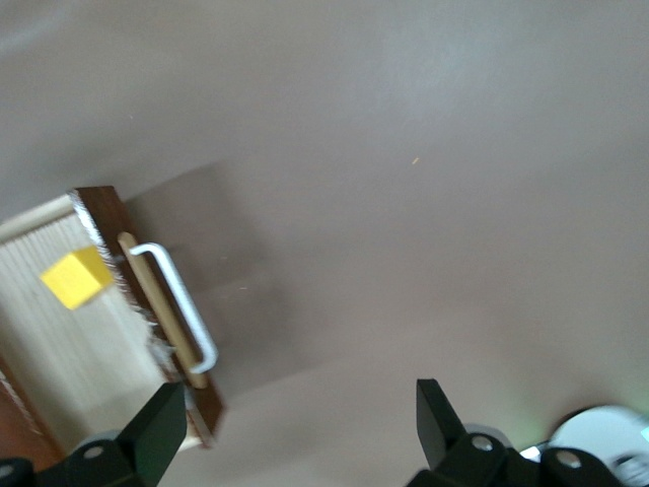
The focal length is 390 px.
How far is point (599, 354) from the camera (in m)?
0.596
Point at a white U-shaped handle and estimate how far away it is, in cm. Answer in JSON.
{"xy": [176, 286], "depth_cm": 45.4}
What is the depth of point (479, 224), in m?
0.562
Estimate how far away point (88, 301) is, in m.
0.491
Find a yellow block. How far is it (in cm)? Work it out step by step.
Pixel: (79, 274)
Edge pixels: (63, 257), (92, 297)
Apparent span = sqrt((92 - 63)**2 + (297 - 257)**2) = 49 px
Actual span ~ 5.2 cm
Depth = focal length * actual span / apparent span = 390 * 5.2 / 49 = 41.4 cm
